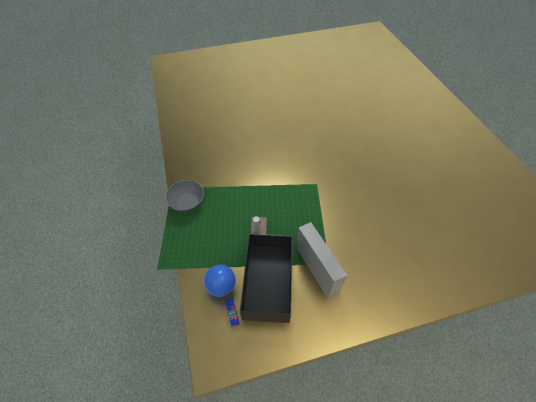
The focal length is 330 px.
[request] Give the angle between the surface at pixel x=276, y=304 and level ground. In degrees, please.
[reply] 0 degrees
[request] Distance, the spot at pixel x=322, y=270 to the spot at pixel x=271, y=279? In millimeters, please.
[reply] 124 mm
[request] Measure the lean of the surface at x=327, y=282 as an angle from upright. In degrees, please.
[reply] 0 degrees
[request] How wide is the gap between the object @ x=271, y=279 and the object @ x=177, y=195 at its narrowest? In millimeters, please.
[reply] 157 mm
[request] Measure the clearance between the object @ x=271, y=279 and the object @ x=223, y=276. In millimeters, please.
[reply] 19 mm
